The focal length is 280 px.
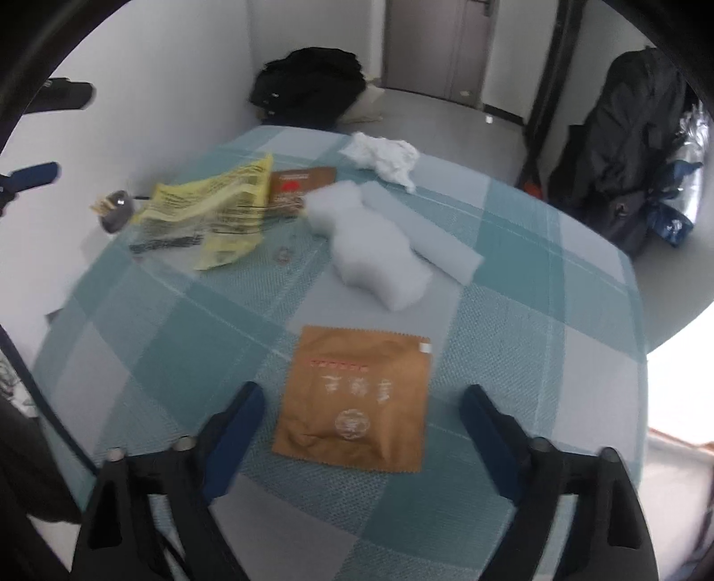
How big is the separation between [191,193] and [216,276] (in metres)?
0.104

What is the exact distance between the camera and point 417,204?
18.2cm

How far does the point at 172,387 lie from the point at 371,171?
8.05 inches

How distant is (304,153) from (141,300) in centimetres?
18.5

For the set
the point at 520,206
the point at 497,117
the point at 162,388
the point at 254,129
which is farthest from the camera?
the point at 497,117

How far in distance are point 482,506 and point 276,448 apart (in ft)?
0.304

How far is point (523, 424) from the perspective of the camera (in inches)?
4.22

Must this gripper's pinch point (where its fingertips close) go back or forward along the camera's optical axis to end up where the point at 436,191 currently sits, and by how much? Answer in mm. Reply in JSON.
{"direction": "forward", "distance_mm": 62}

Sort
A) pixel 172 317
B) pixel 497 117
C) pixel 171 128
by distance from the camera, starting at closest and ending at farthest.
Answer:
pixel 172 317 → pixel 171 128 → pixel 497 117

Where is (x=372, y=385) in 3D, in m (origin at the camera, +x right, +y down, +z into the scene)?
(0.004, 0.032, 0.115)

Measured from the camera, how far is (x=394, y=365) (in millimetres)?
120

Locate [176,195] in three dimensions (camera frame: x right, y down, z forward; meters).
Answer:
(-0.162, -0.099, 0.182)

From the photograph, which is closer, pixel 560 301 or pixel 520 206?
pixel 560 301

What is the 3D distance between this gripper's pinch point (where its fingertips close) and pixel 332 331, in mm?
31

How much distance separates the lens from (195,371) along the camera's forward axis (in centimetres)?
11.8

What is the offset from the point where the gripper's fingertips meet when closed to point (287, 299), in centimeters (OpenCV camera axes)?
(-4.1, -4.2, 1.1)

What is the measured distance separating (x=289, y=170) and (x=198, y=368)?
168 mm

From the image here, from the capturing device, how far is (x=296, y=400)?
0.368ft

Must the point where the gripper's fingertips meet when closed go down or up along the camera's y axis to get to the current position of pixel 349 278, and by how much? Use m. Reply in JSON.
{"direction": "up", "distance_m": 0.053}

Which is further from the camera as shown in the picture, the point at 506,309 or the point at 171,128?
the point at 171,128

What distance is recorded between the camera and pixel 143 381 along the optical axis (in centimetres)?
11.2

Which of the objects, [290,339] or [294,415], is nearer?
[294,415]

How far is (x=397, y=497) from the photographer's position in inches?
3.68

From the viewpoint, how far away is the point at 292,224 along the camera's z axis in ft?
0.553

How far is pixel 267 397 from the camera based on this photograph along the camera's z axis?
114 millimetres

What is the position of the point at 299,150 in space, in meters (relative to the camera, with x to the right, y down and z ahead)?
(-0.061, -0.150, 0.223)

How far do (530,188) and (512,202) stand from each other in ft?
2.903
